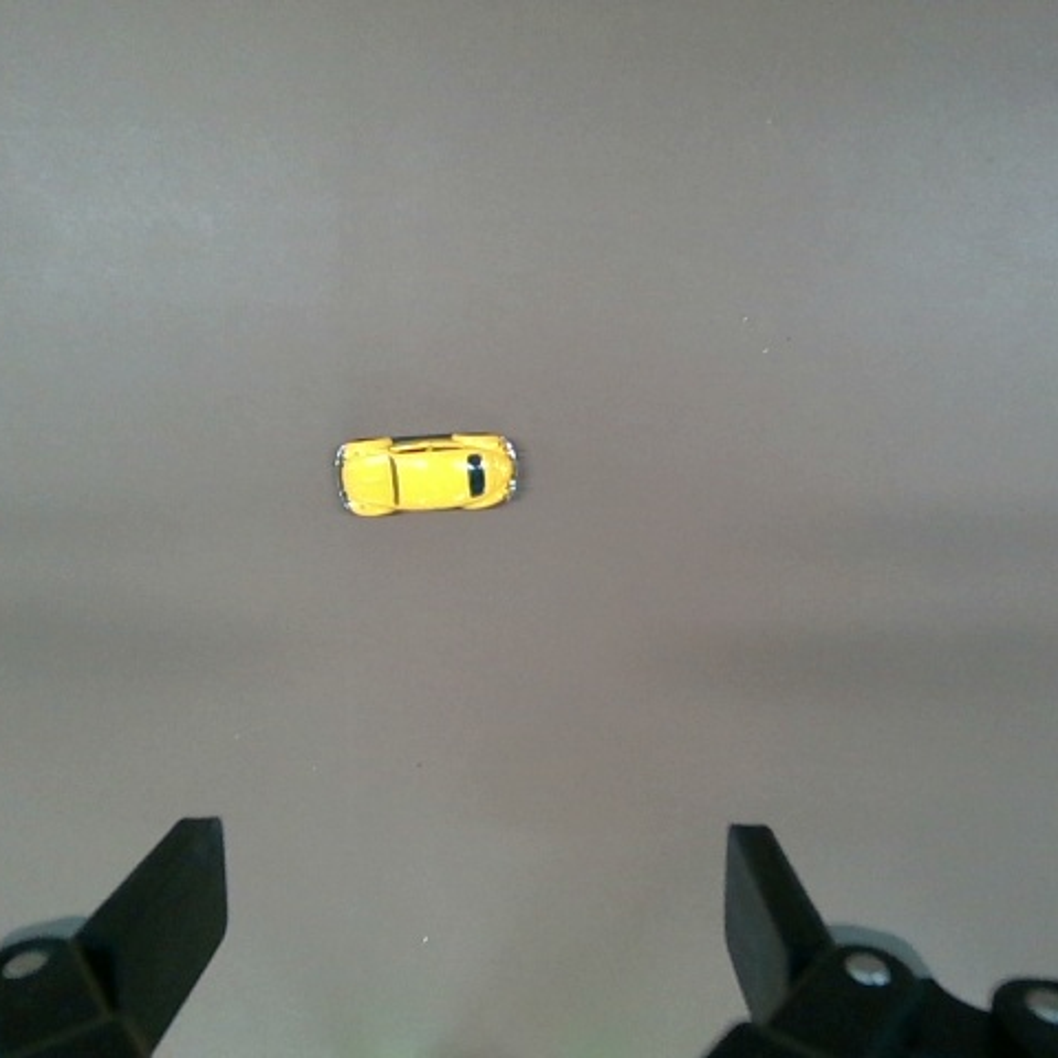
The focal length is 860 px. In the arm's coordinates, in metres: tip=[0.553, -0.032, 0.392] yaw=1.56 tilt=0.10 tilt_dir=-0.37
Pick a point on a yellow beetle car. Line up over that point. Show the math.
Yellow beetle car: pixel (433, 472)
Spot straight below the gripper: (536, 499)
Offset right in the picture ≈ -0.060 m
Offset up in the picture ≈ 0.022 m
Picture right, in the arm's axes = (cos(yaw), sin(yaw)) = (cos(1.56), sin(1.56)) = (0.011, 1.000)
Picture up, in the arm's axes = (-sin(yaw), cos(yaw)) = (-1.000, 0.011)
Move = offset right × picture right + offset up × picture up = -0.060 × (0.011, 1.000) + 0.022 × (-1.000, 0.011) = (-0.023, -0.060) m
Goal = tip + move = (0.553, -0.032) + (-0.023, -0.060) = (0.530, -0.092) m
Distance to move = √((-0.023)² + (-0.060)²) = 0.064 m
Lined up already (within 0.02 m)? 0.064 ≥ 0.02, so no
